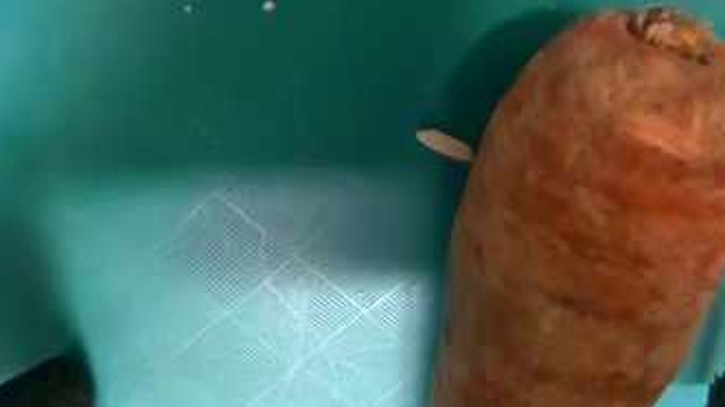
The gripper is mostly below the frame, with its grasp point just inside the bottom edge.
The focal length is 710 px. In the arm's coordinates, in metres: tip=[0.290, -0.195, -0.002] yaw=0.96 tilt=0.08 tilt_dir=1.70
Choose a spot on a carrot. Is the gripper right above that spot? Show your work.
Carrot: at (614, 184)
Where the gripper would land: (393, 385)
Offset right in the image: about 0.016 m
Offset up in the image: about 0.044 m
Image right, in the arm's axes = (cos(yaw), sin(yaw)) = (cos(0.96), sin(0.96)) = (0.574, 0.819)
Image up, in the arm's axes = (-sin(yaw), cos(yaw)) = (-0.819, 0.574)
Move = offset right * image right + offset up * image up = 0.016 * (0.574, 0.819) + 0.044 * (-0.819, 0.574) = (-0.027, 0.038) m
New position = tip + move = (0.290, -0.195) + (-0.027, 0.038) = (0.263, -0.157) m
Distance to move = sqrt((-0.027)^2 + 0.038^2) = 0.047 m
Lined up (within 0.02 m)? 0.047 >= 0.02, so no
